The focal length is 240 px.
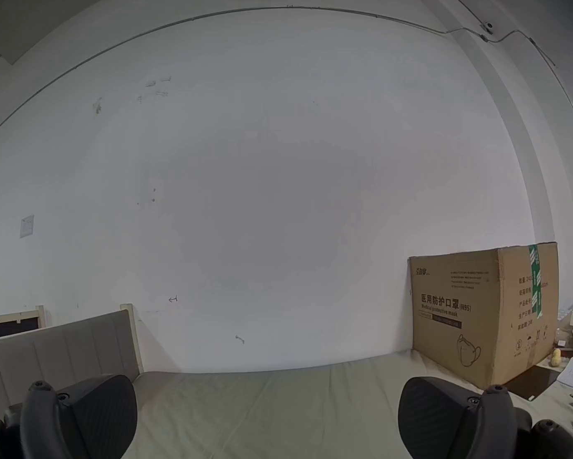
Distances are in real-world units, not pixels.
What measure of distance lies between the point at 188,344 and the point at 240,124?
4.029ft

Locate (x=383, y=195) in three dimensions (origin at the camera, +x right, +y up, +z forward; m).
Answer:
(0.523, 0.194, 1.222)

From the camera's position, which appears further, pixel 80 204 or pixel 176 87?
pixel 176 87

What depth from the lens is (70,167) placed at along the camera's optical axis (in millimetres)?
1184

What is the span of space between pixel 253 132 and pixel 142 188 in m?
0.699

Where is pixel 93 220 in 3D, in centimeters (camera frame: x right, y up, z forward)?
(-116.9, 9.9, 112.8)

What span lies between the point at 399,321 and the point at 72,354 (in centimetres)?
151.1

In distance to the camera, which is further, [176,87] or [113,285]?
[176,87]

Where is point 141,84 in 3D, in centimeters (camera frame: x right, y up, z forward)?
(-100.8, 111.0, 131.5)

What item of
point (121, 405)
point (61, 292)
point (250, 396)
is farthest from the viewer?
point (61, 292)

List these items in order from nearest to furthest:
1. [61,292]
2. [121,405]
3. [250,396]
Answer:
[121,405] → [250,396] → [61,292]

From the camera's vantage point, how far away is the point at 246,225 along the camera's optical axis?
1162mm

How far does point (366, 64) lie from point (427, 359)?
1.853 m

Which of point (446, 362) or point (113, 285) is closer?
point (446, 362)

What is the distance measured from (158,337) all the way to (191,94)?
1476 millimetres

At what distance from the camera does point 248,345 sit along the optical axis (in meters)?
1.055

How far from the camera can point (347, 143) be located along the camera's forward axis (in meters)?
1.265

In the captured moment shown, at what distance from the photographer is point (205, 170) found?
1205 millimetres

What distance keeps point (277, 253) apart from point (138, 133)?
116.0 cm

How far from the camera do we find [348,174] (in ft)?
4.041

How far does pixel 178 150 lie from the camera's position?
1222 mm

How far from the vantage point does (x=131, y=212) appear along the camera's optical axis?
1.148m

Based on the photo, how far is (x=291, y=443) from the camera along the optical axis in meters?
0.456
